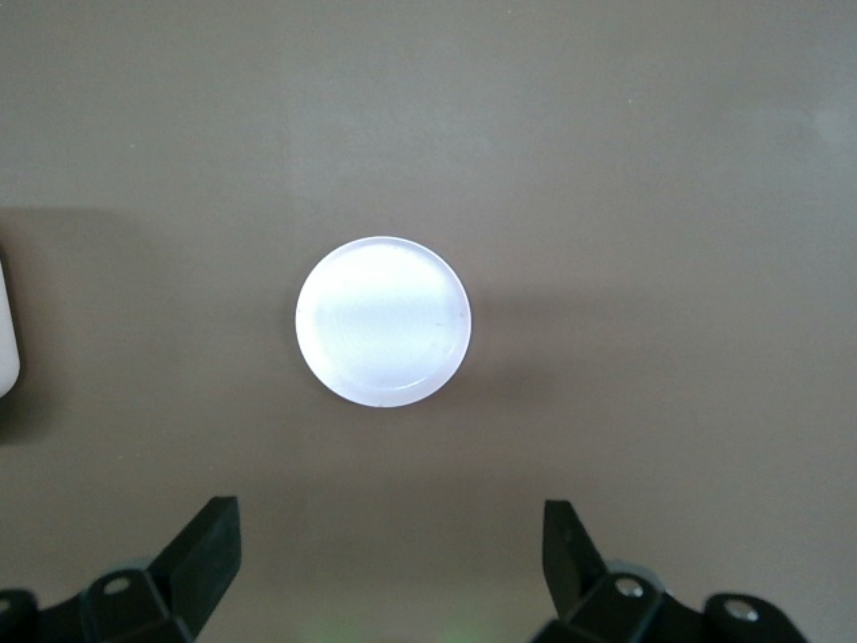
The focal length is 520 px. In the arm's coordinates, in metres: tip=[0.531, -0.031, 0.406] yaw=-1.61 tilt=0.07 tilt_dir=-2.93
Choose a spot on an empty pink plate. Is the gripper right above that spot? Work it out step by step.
Empty pink plate: at (384, 323)
Spot straight below the gripper: (412, 311)
Gap right in the image ≈ -0.030 m
Gap up in the image ≈ -0.013 m
Image right, in the arm's axes = (cos(yaw), sin(yaw)) = (cos(-1.61), sin(-1.61)) = (-0.039, -0.999)
Image up, in the arm's axes = (-sin(yaw), cos(yaw)) = (0.999, -0.039)
Move = gap right * image right + gap up * image up = -0.030 * (-0.039, -0.999) + (-0.013) * (0.999, -0.039) = (-0.012, 0.030) m
Target = tip + move = (0.531, -0.031) + (-0.012, 0.030) = (0.519, -0.001) m
Distance to move = sqrt((-0.012)^2 + 0.030^2) = 0.032 m
Lined up (within 0.02 m)? 0.032 >= 0.02, so no
